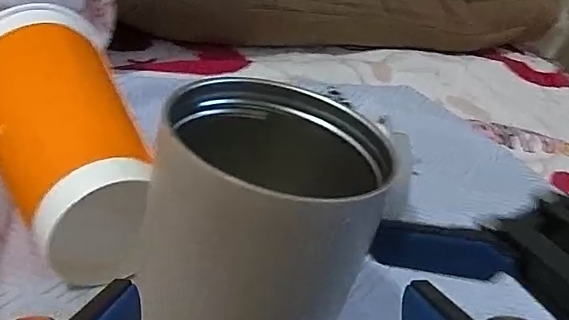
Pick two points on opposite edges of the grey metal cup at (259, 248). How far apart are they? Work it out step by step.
True span ≈ 6.8 cm
Endpoints: (144, 219), (357, 273)
Span in pixels = √((357 − 144)² + (273 − 219)²) = 220 px
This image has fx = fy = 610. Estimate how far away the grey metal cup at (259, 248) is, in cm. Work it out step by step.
Depth = focal length × true span / span in pixels = 610 × 6.8 / 220 = 18.9 cm
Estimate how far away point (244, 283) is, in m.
0.170
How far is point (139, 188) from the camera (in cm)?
23.4
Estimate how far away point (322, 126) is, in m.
0.208
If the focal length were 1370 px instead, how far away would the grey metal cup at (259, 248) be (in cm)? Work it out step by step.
Depth = focal length × true span / span in pixels = 1370 × 6.8 / 220 = 42.3 cm
